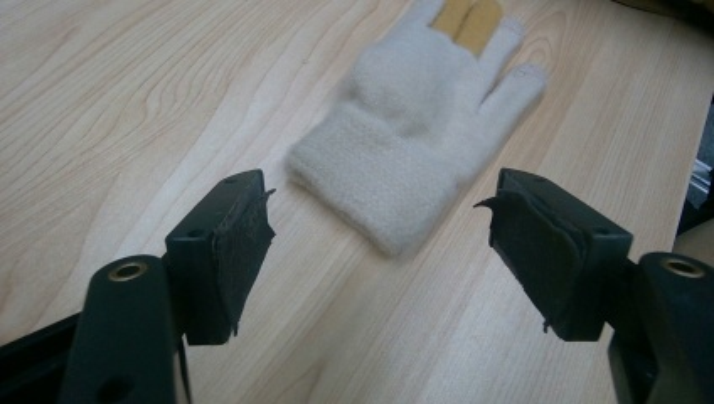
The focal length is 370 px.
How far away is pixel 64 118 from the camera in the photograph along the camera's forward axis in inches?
7.49

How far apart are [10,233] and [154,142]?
0.237ft

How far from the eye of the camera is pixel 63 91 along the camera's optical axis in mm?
197

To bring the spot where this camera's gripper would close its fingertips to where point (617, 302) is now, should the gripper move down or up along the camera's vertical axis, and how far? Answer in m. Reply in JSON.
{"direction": "down", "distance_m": 0.024}

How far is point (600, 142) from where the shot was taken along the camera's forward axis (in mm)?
226

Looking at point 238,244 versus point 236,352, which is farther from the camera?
point 236,352

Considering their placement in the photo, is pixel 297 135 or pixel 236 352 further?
pixel 297 135

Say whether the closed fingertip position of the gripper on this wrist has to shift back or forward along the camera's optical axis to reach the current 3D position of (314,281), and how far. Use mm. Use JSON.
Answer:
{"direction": "forward", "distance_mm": 61}

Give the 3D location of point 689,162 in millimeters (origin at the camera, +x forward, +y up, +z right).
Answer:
(228, 25, 209)

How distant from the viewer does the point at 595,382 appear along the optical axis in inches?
6.50

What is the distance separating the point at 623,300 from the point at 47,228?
0.215 meters

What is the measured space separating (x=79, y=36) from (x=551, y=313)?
27.6 centimetres

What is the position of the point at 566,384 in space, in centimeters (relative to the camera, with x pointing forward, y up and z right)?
(16.3, -8.2, 9.4)

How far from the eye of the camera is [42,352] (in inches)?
2.42

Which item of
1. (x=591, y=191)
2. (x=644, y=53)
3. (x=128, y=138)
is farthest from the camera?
(x=644, y=53)

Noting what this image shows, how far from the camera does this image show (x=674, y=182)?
22.0 cm

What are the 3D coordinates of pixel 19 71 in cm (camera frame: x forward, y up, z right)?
(19.9, 7.2, -18.5)

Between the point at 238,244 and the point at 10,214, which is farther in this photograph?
the point at 10,214

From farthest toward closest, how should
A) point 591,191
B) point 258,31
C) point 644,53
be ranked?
point 644,53 > point 258,31 > point 591,191

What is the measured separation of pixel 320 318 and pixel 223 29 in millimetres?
188

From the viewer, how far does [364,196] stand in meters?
0.176

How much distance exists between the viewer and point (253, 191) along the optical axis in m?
0.095

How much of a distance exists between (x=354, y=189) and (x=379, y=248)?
3.1 cm

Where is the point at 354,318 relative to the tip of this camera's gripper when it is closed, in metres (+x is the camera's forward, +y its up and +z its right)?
(0.056, -0.057, -0.006)

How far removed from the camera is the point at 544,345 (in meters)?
0.169

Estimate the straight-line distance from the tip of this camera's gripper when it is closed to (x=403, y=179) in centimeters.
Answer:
7.9

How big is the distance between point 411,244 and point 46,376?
14.2 centimetres
